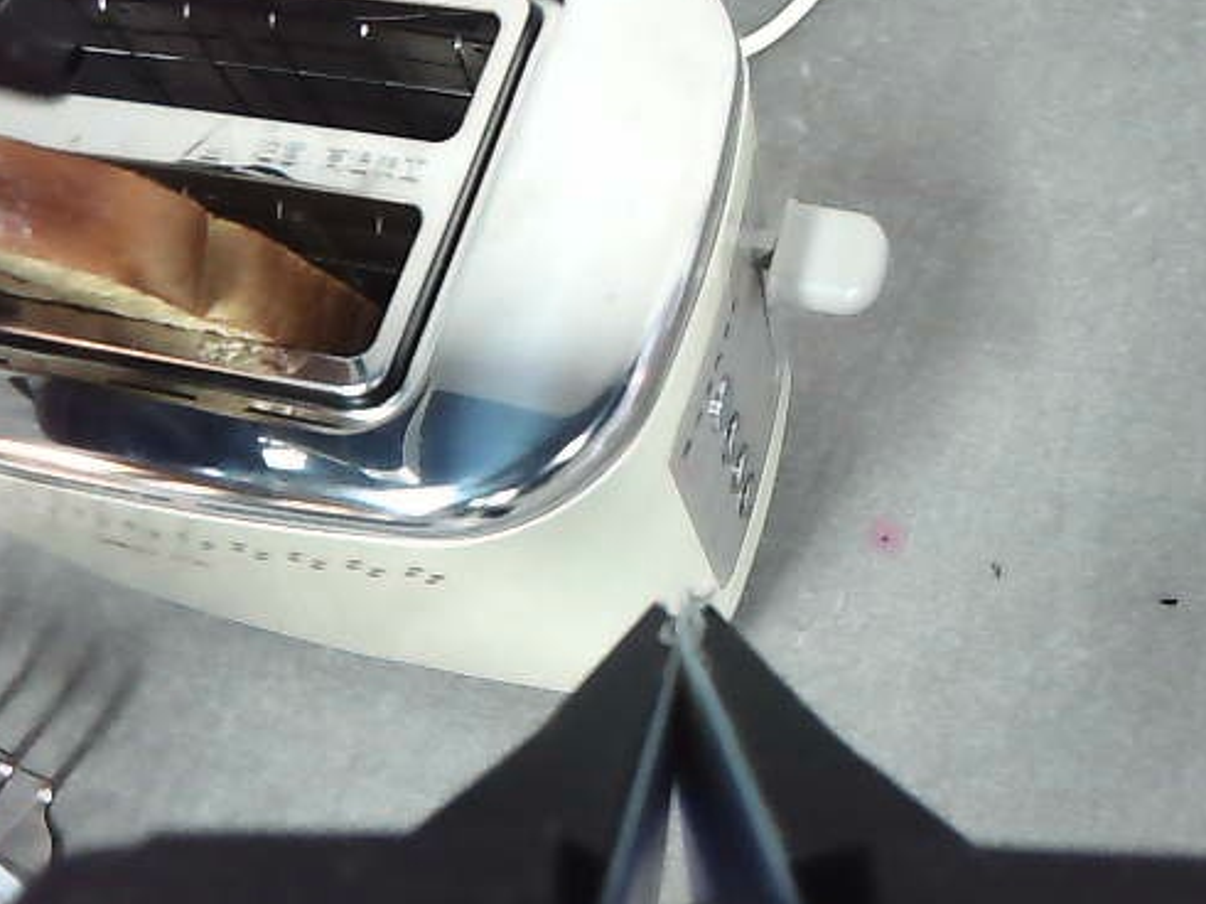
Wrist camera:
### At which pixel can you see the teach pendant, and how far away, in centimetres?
not in view

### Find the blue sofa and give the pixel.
blue sofa not visible

### To grasp the cream lever knob, what opening width is needed?
2.8 cm

